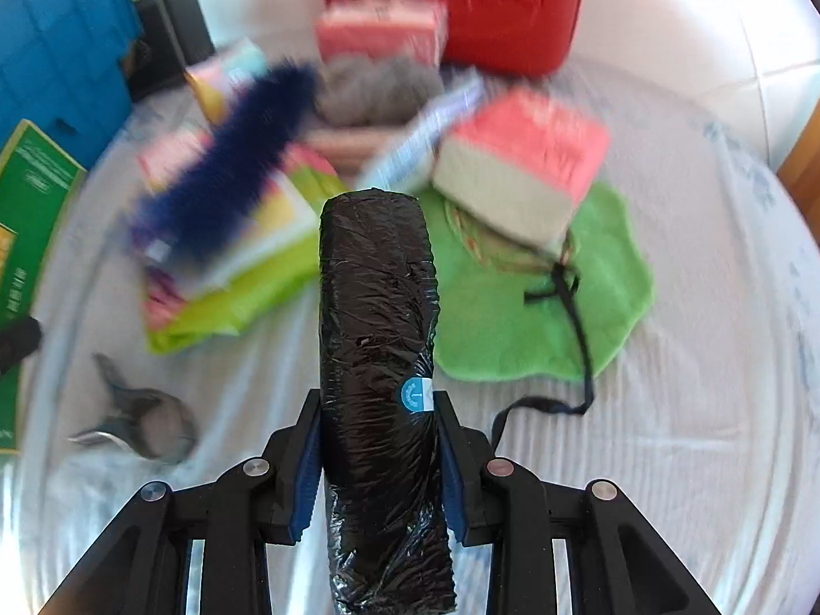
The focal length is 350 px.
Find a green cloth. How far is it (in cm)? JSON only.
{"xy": [492, 336], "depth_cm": 20.1}
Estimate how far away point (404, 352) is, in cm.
10.6
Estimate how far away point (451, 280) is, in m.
0.221
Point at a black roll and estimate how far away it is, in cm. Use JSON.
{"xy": [390, 563], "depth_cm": 8.2}
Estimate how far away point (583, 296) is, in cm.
21.0
